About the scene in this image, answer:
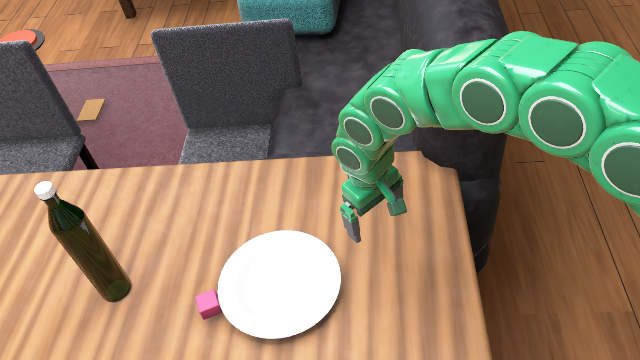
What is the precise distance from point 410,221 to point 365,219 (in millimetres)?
101

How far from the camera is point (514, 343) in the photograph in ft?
5.874

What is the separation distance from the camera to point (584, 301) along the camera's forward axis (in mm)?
1860

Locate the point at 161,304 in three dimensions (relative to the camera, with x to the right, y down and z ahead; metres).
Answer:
(-0.335, 0.263, 1.171)

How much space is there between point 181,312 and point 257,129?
2.958ft

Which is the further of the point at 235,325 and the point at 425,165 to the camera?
the point at 425,165

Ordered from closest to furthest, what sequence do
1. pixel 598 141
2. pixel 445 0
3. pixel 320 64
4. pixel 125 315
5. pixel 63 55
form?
1. pixel 598 141
2. pixel 125 315
3. pixel 445 0
4. pixel 320 64
5. pixel 63 55

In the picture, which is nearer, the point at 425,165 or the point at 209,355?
the point at 209,355

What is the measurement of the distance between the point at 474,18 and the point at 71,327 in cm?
108.2

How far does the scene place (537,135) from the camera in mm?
565

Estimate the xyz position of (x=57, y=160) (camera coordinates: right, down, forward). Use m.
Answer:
(-0.918, -0.068, 1.937)

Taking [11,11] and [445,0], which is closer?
[445,0]

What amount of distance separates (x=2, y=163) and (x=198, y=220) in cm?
106.5

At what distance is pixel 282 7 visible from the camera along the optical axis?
1858 millimetres

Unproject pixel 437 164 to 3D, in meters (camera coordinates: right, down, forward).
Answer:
(0.286, -0.038, 1.348)

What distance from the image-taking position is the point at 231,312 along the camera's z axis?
1120 millimetres

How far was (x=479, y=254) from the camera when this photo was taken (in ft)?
5.246

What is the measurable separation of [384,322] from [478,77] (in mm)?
639

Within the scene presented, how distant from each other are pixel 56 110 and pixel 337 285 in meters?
1.302

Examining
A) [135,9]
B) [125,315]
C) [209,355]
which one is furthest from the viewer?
[135,9]

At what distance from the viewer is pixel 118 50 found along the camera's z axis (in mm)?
3217

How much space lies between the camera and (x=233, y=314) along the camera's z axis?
1117mm

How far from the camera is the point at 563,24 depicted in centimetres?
290.9
